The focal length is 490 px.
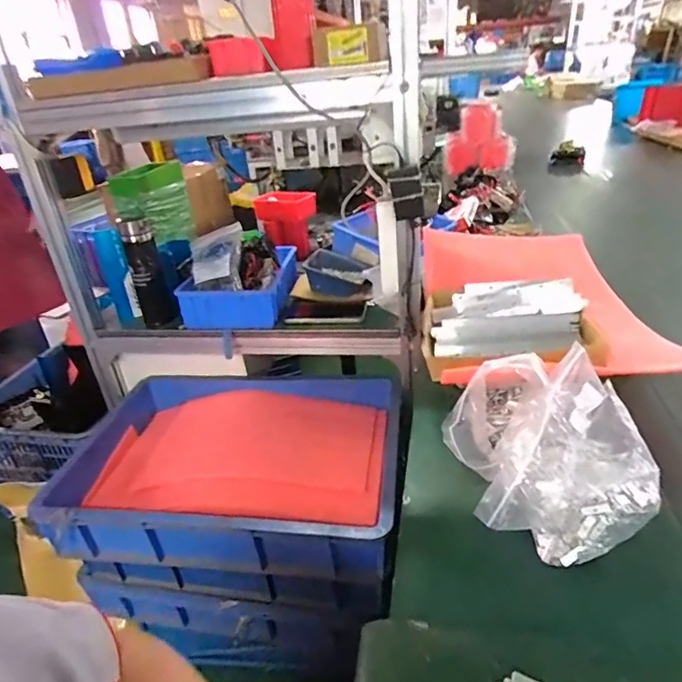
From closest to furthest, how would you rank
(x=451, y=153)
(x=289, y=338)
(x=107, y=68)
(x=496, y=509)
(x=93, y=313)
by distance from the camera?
1. (x=496, y=509)
2. (x=107, y=68)
3. (x=289, y=338)
4. (x=93, y=313)
5. (x=451, y=153)

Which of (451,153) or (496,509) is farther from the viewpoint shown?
(451,153)

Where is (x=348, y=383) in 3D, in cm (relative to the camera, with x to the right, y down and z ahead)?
(1.7, 9.5, 111.2)

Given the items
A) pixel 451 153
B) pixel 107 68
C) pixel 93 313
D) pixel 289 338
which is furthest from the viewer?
pixel 451 153

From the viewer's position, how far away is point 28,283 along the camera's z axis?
1402 millimetres

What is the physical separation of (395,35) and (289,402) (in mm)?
722

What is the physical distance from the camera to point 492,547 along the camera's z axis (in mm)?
514

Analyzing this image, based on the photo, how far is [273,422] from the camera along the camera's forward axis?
1061 millimetres

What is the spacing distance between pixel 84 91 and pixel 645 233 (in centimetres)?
251.6

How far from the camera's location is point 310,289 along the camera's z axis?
1.155 m

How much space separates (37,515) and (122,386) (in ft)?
1.309

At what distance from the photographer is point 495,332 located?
2.531 feet

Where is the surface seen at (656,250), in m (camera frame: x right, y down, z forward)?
(1.555, -0.448, 2.438)

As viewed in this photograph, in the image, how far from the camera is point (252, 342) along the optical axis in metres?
1.022

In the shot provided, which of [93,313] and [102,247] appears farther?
[93,313]

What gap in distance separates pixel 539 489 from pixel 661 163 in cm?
236.2

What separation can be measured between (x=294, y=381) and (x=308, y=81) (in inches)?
25.13

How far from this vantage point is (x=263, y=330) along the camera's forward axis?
100.5 centimetres

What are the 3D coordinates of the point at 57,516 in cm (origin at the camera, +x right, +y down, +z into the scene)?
(-44.6, 27.6, 77.8)

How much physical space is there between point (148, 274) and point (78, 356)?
0.322 m

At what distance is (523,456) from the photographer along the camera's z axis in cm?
46.0

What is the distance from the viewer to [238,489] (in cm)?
82.6
